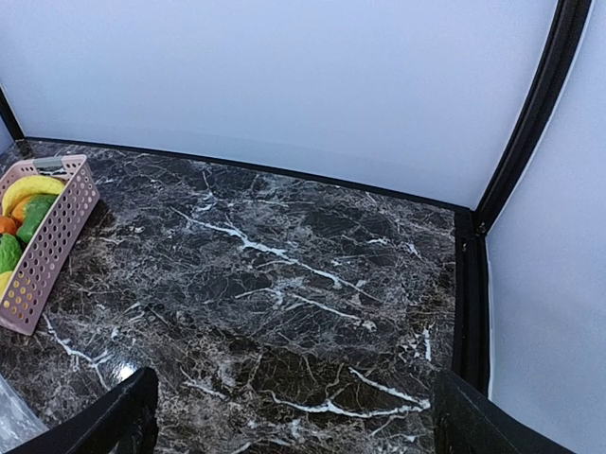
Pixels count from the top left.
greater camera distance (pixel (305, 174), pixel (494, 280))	pixel (305, 174)
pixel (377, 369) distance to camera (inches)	12.3
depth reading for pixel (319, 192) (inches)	19.2
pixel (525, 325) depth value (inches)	11.2
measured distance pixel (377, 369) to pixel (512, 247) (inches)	9.6
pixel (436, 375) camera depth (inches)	11.9
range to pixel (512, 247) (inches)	14.4
